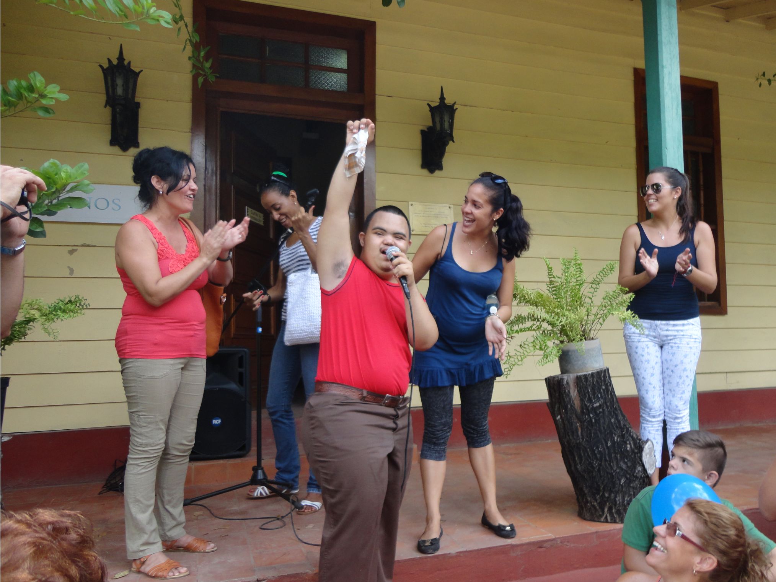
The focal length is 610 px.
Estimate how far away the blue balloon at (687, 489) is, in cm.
167.6
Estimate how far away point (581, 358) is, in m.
3.08
